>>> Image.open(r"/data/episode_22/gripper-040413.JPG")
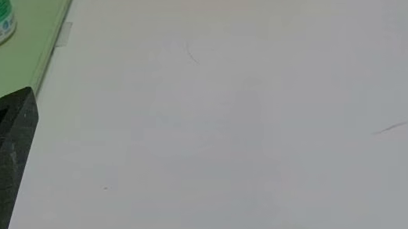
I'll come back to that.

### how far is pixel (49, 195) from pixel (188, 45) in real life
14.2 cm

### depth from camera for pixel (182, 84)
30.5 cm

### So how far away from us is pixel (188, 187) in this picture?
24.3 cm

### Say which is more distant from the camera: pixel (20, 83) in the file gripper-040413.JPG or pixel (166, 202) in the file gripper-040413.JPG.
pixel (20, 83) in the file gripper-040413.JPG

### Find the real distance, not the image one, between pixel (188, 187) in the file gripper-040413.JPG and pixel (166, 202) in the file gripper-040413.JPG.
1.3 cm

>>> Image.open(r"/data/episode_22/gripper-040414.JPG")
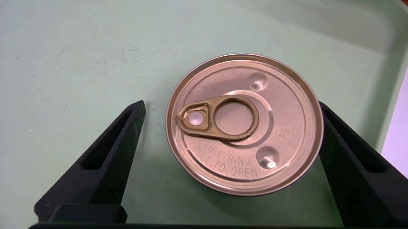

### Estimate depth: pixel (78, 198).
6.2 cm

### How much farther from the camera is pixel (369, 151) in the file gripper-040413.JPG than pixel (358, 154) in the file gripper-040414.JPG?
17.8 cm

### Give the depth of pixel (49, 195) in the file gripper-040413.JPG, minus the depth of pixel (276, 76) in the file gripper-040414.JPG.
14.6 cm

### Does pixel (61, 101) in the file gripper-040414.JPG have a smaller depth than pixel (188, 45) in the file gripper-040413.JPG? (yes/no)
yes

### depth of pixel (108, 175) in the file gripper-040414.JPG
7.4 cm

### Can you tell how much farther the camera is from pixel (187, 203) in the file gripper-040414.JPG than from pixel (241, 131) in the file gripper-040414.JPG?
2.2 cm

